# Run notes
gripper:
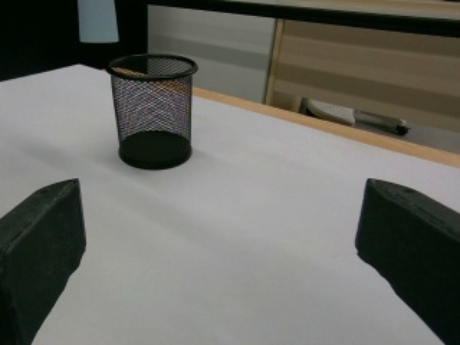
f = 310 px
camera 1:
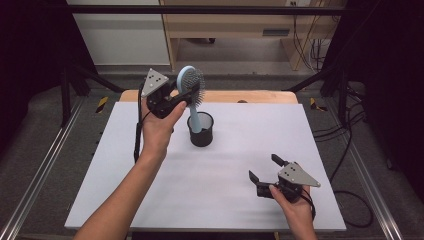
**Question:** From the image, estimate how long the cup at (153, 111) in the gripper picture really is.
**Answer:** 12.7 cm

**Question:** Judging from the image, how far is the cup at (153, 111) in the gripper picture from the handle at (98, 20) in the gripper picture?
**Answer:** 8.8 cm

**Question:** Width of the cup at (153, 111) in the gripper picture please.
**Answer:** 7.4 cm

